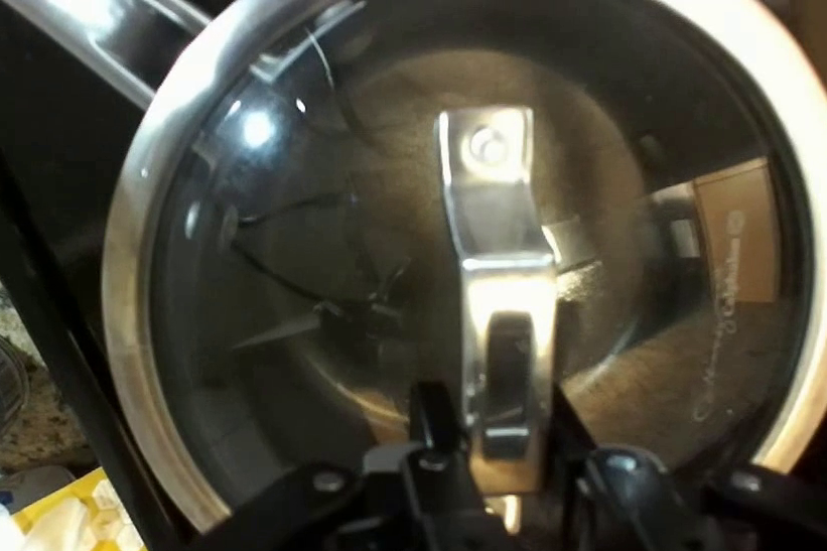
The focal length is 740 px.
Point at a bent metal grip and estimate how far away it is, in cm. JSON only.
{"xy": [498, 228], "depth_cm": 14.3}
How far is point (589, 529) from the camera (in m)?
0.137
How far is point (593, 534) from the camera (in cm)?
13.5
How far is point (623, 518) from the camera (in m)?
0.117
